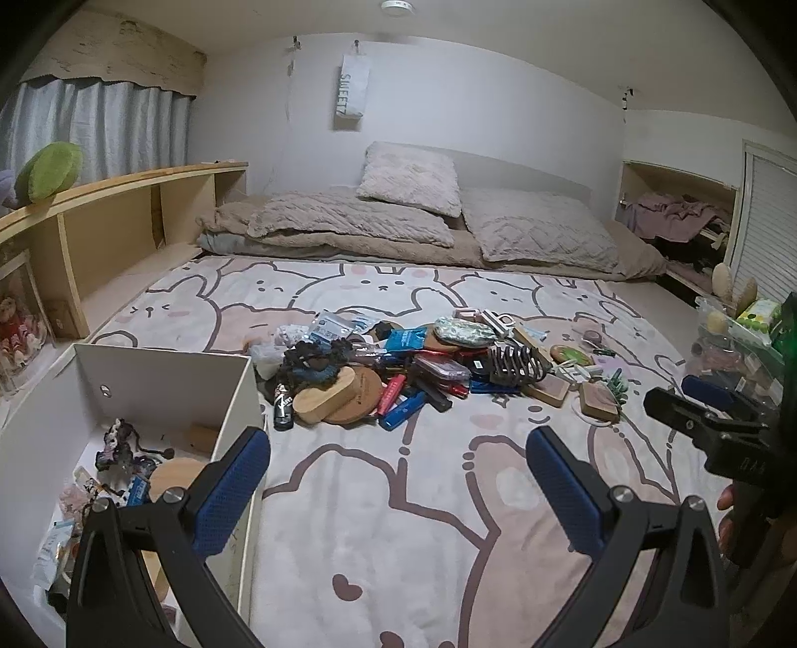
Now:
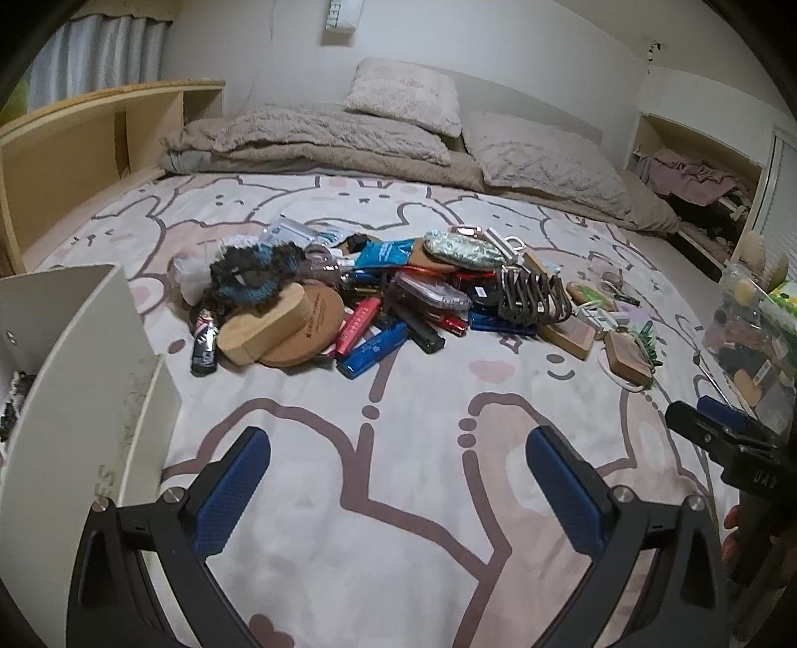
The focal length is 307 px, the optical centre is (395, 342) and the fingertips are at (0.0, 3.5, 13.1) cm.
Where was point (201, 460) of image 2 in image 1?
[292, 483]
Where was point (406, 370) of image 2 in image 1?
[426, 423]
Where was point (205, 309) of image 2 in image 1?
[280, 384]
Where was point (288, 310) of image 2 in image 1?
[345, 386]
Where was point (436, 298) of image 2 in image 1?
[444, 373]
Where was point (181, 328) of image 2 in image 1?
[258, 396]
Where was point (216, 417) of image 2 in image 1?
[300, 457]
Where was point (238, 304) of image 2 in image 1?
[305, 381]
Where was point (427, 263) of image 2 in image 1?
[437, 345]
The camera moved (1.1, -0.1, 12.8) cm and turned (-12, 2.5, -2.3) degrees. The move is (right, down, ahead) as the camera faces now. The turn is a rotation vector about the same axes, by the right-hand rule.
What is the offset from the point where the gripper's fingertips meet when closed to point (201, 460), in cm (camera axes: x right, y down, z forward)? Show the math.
Match in image 1: (292, 483)
Lens distortion: too large to triangulate
Depth ≈ 16.5 cm
Right of the camera ≈ -13.0 cm
Down from the camera ≈ 8.0 cm
Offset = (right, down, depth) - fingertips = (-13.0, 8.0, 16.5) - (0.0, 3.5, 13.1) = (-13.0, 4.5, 3.4) cm
Is that point where the fingertips would close? no
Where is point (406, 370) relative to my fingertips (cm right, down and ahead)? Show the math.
Match in image 1: (426, 423)
Lens distortion: too large to triangulate
Depth ≈ 26.5 cm
Right of the camera = (x - centre x) * depth / focal length = (406 - 395) * 26.5 / 307 = 0.9 cm
Down from the camera = (y - centre y) * depth / focal length = (370 - 342) * 26.5 / 307 = 2.4 cm
Offset = (right, down, depth) - fingertips = (0.9, 2.4, 26.5) - (0.0, 3.5, 13.1) = (0.9, -1.1, 13.4) cm
Is that point where the fingertips would close? no
